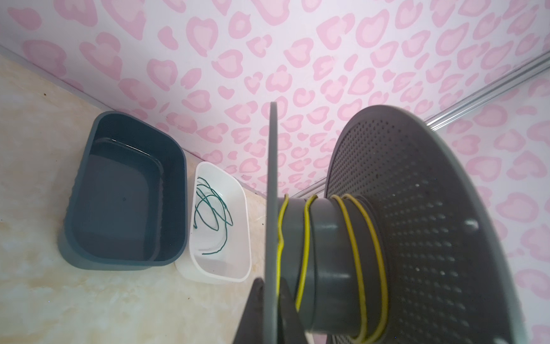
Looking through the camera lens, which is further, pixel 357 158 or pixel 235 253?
pixel 235 253

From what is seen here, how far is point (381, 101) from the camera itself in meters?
0.620

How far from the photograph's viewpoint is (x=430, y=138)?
8.6 cm

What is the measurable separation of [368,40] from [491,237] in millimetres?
529

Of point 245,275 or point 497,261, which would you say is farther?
point 245,275

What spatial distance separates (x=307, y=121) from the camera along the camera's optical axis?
61.4 centimetres

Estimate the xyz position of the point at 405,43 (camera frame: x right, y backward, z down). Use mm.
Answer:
(306, -506, -283)

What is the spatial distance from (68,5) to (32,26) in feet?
0.232

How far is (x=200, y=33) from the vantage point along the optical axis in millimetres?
388

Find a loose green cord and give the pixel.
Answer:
[212,209]

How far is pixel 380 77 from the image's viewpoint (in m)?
0.559

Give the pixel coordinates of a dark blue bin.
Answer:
(81,209)

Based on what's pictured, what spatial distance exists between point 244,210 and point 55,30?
469mm

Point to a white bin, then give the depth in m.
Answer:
[245, 235], 0.507 m

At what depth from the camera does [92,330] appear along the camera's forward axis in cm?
26.2

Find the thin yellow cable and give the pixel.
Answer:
[306,241]

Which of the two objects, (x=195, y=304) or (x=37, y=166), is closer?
(x=37, y=166)

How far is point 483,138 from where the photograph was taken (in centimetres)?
64.4

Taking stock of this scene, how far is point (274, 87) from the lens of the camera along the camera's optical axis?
50.7 cm

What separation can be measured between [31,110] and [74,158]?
8.6 cm

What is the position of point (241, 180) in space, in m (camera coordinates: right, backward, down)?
(-0.120, -0.748, 0.028)
